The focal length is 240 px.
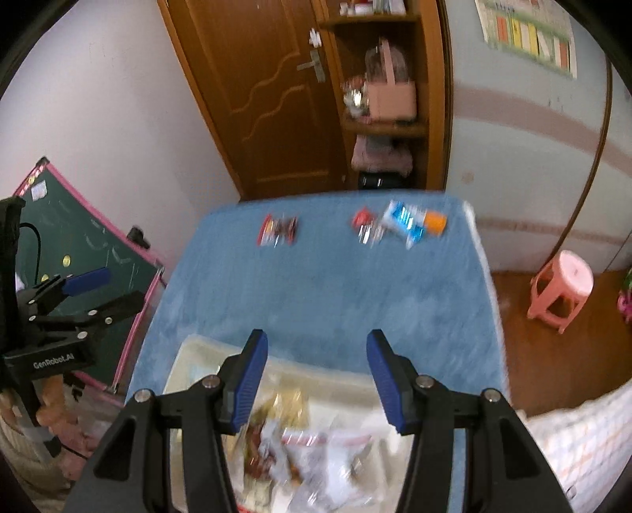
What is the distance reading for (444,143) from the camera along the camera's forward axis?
0.62 m

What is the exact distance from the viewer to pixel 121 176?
0.78 metres

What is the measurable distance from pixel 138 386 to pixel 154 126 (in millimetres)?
1237

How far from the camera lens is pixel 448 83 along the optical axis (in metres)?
0.45

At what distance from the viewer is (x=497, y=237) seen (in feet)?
2.82

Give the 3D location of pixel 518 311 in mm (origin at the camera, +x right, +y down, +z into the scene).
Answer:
(1022, 204, 890)

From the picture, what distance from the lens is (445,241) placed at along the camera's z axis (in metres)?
0.41

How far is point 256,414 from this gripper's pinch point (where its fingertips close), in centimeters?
20.7

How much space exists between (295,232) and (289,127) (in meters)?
1.11

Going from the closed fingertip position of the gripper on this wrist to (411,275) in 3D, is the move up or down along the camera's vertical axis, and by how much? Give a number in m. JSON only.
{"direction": "up", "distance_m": 0.030}

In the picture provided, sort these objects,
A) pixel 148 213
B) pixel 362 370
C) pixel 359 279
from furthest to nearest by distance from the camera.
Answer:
pixel 148 213, pixel 359 279, pixel 362 370

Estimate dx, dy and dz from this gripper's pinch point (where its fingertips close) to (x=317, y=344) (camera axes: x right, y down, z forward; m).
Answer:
(0.001, 0.072, 0.221)

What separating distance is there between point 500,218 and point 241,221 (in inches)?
38.65

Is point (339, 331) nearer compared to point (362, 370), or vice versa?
point (362, 370)

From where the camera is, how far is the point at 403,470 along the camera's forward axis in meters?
0.18

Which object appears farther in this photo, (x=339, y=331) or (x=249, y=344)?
(x=339, y=331)

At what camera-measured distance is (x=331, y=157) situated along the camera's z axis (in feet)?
4.63

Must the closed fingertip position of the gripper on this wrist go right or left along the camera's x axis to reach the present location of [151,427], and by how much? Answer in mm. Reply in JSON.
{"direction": "left", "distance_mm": 54}

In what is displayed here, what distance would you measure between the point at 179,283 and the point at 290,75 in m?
1.21

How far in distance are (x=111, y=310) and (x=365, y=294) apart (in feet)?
1.12

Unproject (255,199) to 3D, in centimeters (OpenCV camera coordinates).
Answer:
(-47.4, -56.1, 179.4)

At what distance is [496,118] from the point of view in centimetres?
47.7

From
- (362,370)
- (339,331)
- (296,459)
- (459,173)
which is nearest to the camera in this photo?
(296,459)

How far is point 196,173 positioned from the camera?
4.202ft

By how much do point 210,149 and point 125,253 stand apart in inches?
41.06

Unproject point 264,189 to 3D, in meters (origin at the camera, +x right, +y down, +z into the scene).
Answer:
(-0.387, -0.615, 1.704)
